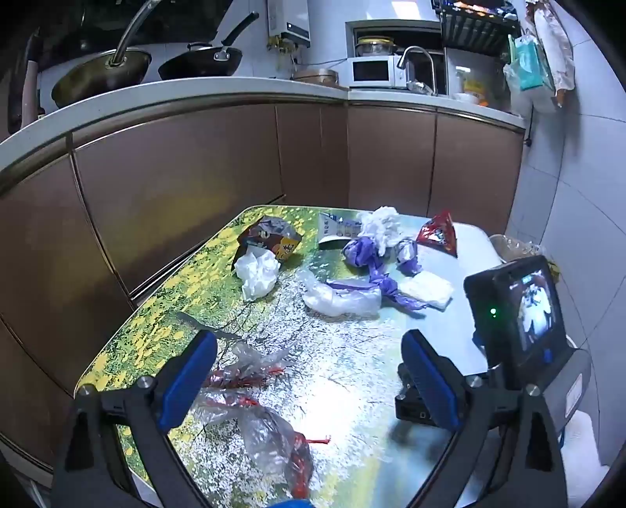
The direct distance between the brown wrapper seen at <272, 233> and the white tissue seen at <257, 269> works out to 6cm.
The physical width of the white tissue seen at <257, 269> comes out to 6cm.
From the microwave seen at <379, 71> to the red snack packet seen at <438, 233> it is 150cm.
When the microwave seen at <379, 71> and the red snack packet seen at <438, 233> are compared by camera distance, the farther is the microwave.
